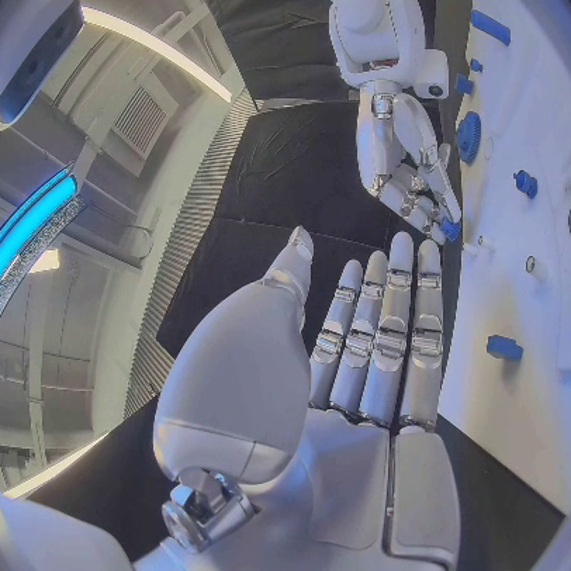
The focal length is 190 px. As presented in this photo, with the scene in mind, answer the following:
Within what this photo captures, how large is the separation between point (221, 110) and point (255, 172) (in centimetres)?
110.2

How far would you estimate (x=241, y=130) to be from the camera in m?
1.292

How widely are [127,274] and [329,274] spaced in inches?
78.77

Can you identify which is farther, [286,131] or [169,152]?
[169,152]

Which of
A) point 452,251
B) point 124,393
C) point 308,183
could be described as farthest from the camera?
point 124,393

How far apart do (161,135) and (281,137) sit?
6.041ft

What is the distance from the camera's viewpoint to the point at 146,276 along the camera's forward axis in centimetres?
147.7

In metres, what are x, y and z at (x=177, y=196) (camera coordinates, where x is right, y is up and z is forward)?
(-0.980, 0.659, 1.524)

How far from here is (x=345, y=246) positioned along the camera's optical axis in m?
0.747

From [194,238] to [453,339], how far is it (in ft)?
4.544

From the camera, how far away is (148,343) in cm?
126.8

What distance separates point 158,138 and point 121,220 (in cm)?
89.4

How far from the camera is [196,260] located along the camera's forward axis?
1.141m

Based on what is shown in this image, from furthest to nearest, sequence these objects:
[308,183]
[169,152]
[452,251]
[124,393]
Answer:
[169,152]
[124,393]
[308,183]
[452,251]

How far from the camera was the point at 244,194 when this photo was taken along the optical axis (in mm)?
1079

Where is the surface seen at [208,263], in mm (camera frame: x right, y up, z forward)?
(-454, 105, 1080)

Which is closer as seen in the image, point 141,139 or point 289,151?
point 289,151

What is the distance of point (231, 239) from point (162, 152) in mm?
1867

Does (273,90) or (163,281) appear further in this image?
(163,281)

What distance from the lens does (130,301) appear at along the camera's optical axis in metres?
1.513

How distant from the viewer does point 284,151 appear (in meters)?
1.003

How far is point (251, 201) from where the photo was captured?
3.396 feet

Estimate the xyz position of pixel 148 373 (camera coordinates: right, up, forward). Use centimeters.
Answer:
(-106.7, -53.5, 120.1)
